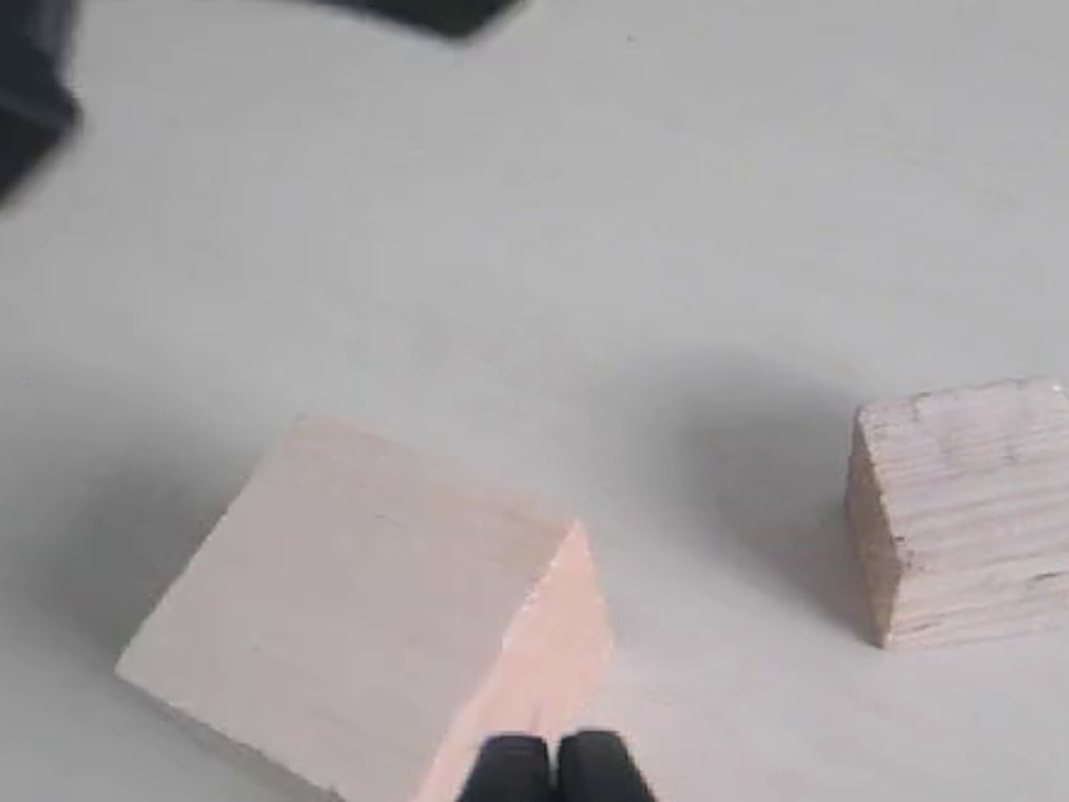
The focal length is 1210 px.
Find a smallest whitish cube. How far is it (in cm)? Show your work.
Location: (974, 491)
Edges: (957, 390), (1001, 636)
Size in pixels = sqrt((1001 - 957)^2 + (636 - 390)^2) = 250 px
Real size: about 6.7 cm
Distance from the camera = focal length * real size / size in pixels = 1210 * 6.7 / 250 = 32.4 cm
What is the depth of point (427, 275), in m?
0.423
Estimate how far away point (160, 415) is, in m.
0.409
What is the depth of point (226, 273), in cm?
43.7
